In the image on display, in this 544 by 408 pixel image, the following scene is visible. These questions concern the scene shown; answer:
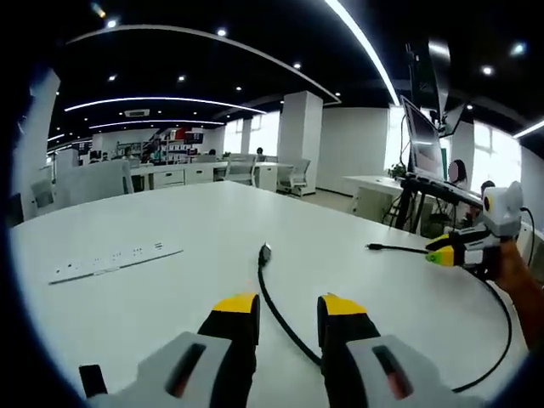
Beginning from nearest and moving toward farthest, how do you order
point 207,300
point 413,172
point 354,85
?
point 207,300 < point 413,172 < point 354,85

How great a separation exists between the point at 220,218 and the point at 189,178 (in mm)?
1890

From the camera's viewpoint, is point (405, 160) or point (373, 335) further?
point (405, 160)

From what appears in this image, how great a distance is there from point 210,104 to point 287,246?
19.973 ft

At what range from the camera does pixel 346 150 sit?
15.117ft

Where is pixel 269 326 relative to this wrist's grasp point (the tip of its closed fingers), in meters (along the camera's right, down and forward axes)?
(-0.011, 0.064, 0.022)

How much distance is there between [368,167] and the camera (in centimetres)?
426.6

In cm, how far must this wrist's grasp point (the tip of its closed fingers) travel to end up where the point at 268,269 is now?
12.1

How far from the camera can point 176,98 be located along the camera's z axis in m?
3.440

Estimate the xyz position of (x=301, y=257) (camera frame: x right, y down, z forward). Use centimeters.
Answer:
(2.8, 7.7, 27.5)

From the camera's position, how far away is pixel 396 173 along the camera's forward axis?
2.454 metres

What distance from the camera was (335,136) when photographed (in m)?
4.755

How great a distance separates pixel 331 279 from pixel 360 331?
0.566 ft

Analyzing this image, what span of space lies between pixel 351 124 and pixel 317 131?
3.796 feet

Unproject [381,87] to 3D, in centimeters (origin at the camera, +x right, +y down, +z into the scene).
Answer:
(212.6, -266.0, 279.5)

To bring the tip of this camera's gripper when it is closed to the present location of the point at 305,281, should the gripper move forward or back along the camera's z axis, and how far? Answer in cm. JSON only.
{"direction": "forward", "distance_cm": 9.5}

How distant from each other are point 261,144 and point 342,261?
5.995 meters

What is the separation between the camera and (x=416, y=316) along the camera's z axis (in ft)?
0.460

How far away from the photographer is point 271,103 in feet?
16.262

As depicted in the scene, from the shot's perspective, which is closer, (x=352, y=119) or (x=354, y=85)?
(x=354, y=85)

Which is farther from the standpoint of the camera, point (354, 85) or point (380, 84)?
point (354, 85)

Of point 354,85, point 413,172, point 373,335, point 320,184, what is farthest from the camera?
point 320,184

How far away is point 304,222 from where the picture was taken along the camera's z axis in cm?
42.9

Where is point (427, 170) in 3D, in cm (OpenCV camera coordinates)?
(43.9, -11.8, 40.8)

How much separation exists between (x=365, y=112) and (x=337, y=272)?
16.840 ft

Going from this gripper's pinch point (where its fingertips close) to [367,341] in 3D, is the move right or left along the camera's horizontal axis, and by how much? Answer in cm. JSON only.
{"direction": "right", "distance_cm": 3.7}

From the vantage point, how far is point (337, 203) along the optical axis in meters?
3.967
